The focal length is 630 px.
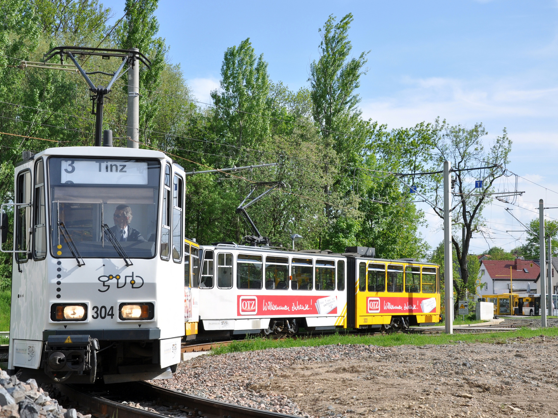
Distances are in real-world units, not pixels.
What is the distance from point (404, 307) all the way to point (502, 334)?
12.6 ft

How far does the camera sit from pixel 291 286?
65.2 ft

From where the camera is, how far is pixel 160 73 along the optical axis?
95.8 ft

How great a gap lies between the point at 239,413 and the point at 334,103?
115 feet

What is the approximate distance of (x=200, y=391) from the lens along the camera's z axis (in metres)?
9.01

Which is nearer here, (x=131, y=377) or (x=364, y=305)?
(x=131, y=377)

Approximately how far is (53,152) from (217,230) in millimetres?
27344

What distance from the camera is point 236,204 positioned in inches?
1339

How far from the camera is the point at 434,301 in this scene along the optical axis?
26244mm

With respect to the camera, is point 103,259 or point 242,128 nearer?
point 103,259

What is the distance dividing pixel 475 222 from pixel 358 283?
79.6 feet

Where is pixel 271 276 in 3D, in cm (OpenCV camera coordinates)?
(-23, 205, 1916)

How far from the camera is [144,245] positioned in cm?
776

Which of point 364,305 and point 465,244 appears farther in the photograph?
point 465,244

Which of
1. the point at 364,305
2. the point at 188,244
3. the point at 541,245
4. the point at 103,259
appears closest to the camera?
the point at 103,259

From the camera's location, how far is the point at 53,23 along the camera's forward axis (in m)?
37.0

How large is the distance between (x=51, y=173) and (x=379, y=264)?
16666mm

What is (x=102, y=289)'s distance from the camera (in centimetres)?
750

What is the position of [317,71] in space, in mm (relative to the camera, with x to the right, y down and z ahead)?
(2507, -8869, 40679)

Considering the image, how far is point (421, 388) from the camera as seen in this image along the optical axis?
9026 mm

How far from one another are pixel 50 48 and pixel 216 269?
18.1 metres

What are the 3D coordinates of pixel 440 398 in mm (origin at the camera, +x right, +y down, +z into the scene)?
(2103, 2471, 8229)

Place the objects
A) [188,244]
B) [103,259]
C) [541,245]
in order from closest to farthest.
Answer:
[103,259]
[188,244]
[541,245]
